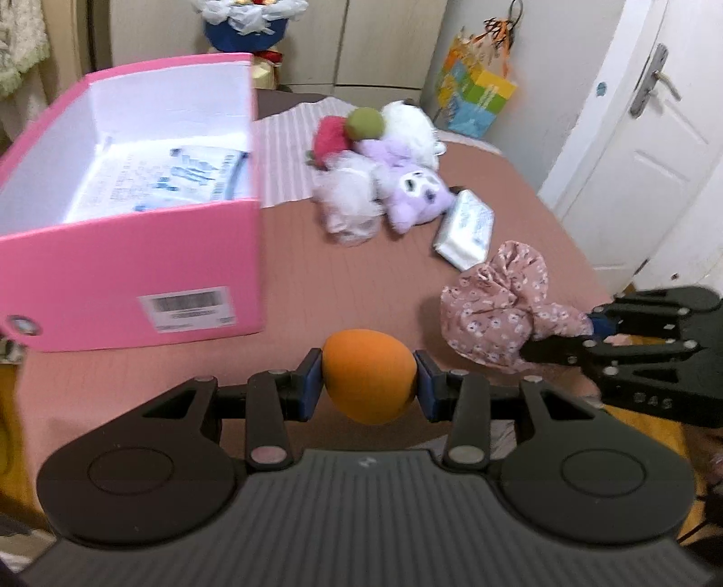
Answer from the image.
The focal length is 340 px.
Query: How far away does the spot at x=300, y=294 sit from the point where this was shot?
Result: 24.2 centimetres.
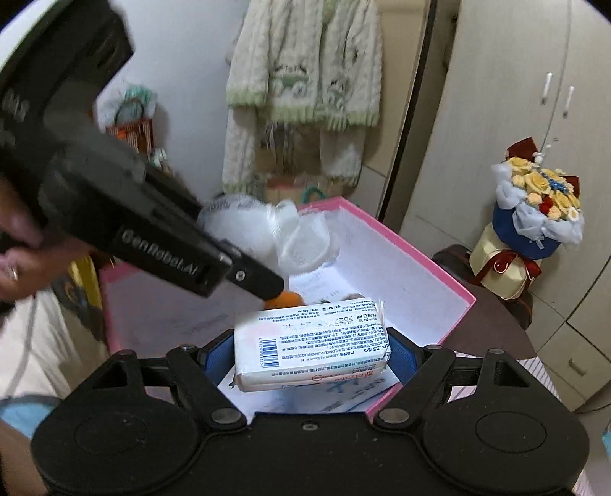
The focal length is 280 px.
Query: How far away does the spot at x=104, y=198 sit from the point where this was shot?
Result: 6.7 centimetres.
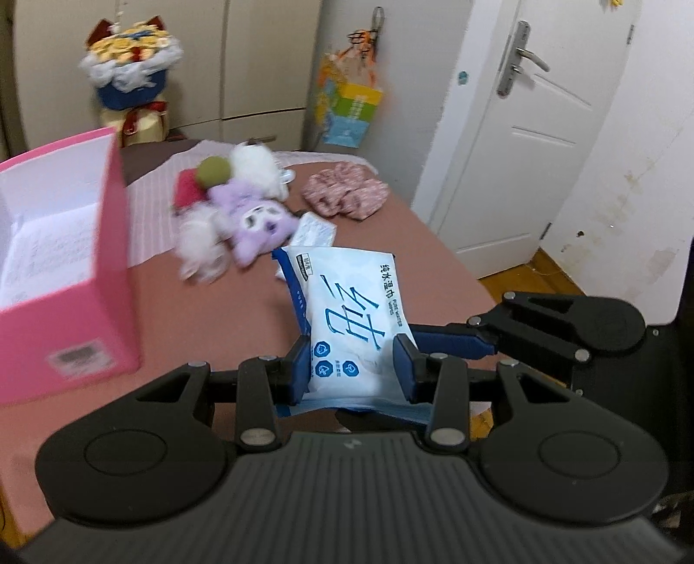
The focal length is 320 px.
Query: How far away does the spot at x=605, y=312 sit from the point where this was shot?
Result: 13.1 centimetres.
